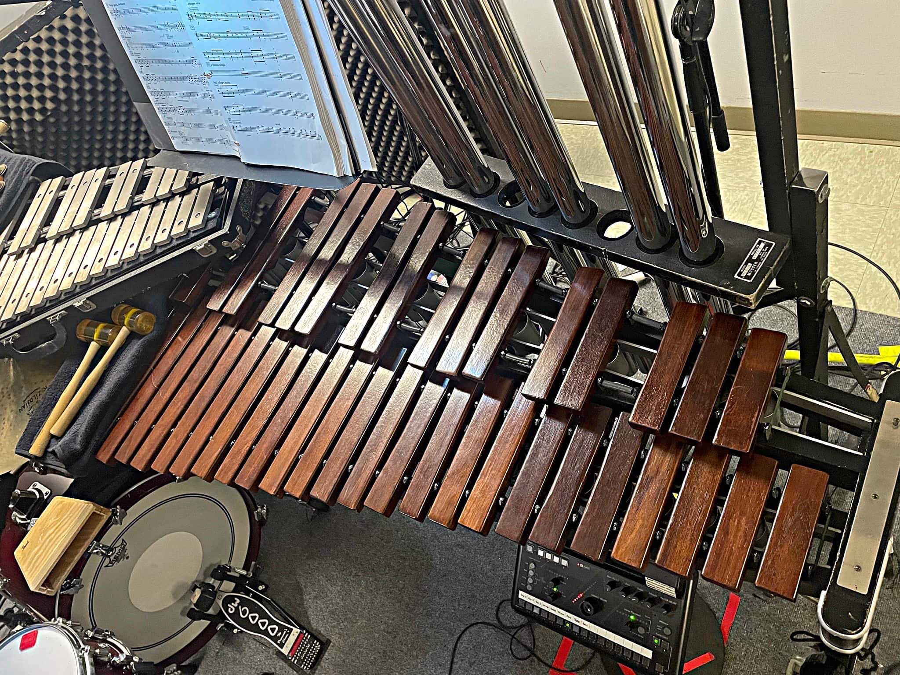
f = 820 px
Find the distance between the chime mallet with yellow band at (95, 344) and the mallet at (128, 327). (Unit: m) around 0.09 meters
